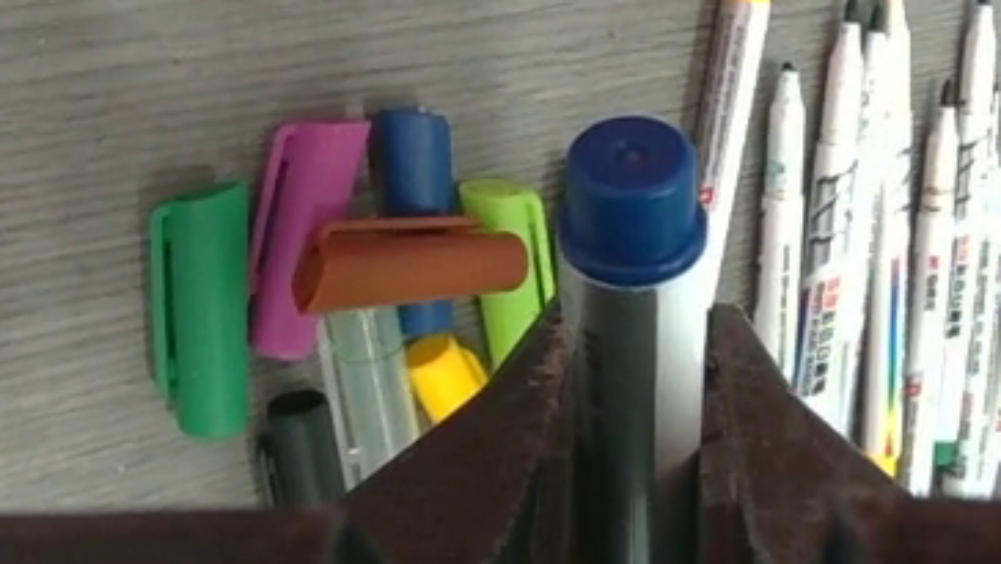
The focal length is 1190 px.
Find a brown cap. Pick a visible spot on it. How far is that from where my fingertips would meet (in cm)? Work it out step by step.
Where the fingertips would meet: at (633, 318), depth ≈ 14.9 cm
Brown cap: at (383, 262), depth ≈ 19.4 cm
Forward = object depth − fingertip depth = 19.4 − 14.9 = 4.5 cm
Right of the fingertips ≈ -4.2 cm
Down from the fingertips ≈ -0.4 cm
Distance = √(forward² + right² + down²) = √(4.5² + (-4.2)² + (-0.4)²) = 6.2 cm
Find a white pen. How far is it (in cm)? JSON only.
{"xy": [787, 114], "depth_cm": 27.3}
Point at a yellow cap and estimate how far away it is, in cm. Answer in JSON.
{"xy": [446, 372], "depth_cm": 22.0}
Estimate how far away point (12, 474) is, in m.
0.182
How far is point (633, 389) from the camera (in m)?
0.089
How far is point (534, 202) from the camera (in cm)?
22.6
